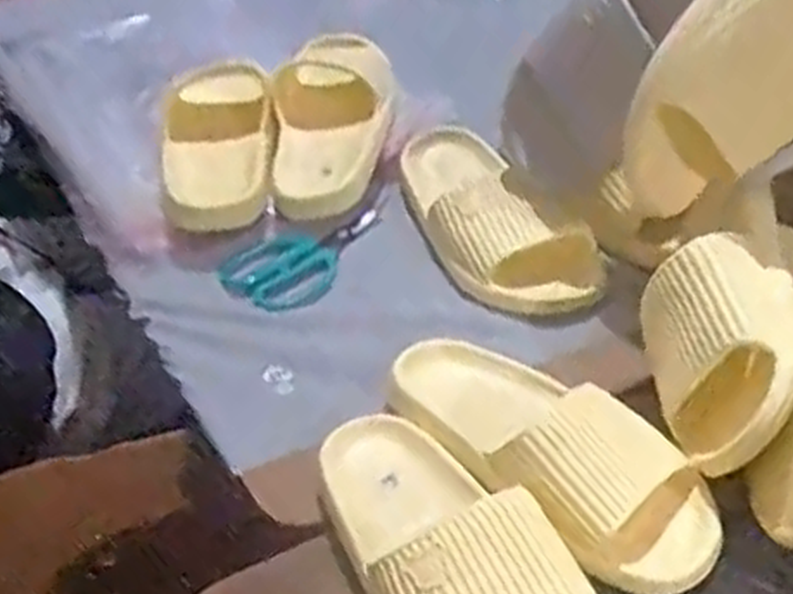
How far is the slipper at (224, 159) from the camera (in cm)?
90.0
